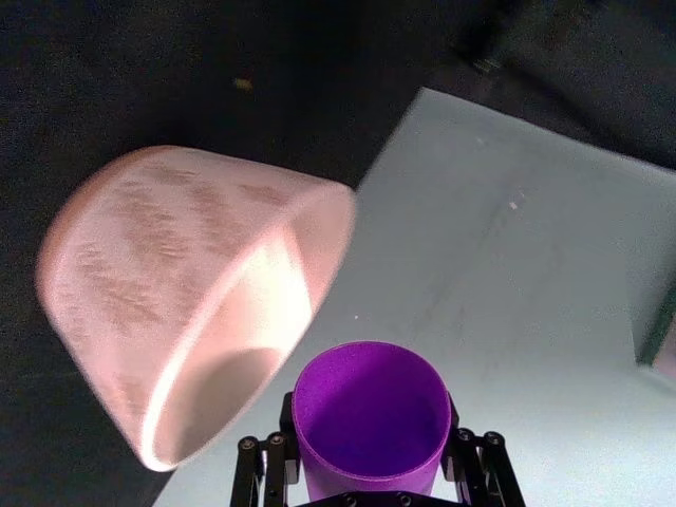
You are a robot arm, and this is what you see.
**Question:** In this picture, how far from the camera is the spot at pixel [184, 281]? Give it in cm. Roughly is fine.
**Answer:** 12 cm

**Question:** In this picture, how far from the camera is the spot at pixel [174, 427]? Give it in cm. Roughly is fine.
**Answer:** 18 cm

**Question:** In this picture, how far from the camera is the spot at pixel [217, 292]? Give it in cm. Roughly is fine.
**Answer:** 12 cm

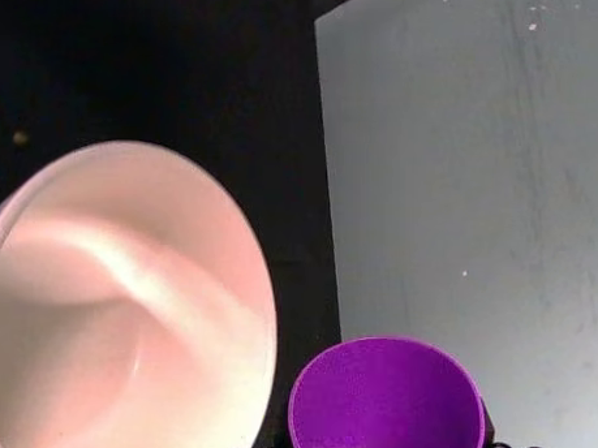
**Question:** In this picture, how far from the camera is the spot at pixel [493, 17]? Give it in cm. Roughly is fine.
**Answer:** 72 cm

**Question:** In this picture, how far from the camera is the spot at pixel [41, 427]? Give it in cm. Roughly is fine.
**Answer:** 21 cm

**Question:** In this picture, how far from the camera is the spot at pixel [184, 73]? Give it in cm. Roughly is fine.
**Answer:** 34 cm

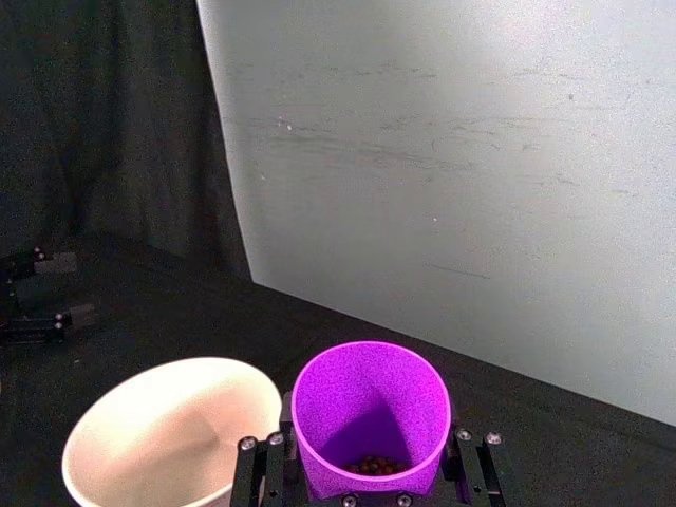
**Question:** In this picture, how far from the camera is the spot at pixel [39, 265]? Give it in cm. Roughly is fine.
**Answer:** 39 cm

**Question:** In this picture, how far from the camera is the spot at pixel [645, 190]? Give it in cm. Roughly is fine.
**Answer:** 56 cm

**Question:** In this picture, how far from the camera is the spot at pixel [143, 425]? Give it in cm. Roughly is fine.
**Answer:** 31 cm

